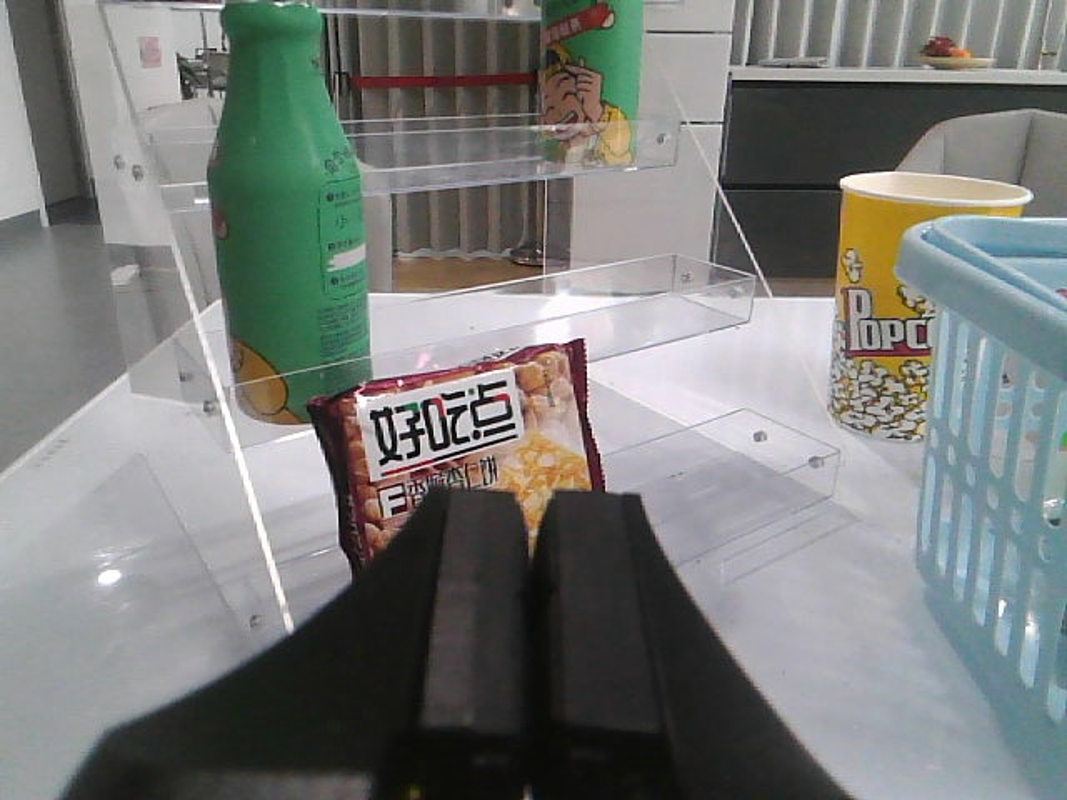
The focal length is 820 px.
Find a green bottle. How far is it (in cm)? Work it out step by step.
Position in the image: (295, 200)
Edges: (213, 215), (362, 206)
Apparent span = √((362 − 213)² + (215 − 206)²) = 149 px
True span ≈ 6.3 cm
Depth = focal length × true span / apparent span = 820 × 6.3 / 149 = 34.7 cm
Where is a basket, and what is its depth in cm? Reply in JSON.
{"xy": [1001, 452], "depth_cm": 33.6}
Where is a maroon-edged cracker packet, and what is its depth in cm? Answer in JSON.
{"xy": [459, 452], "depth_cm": 37.0}
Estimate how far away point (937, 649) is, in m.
0.390
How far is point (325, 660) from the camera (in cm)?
7.2
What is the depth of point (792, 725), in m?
0.347
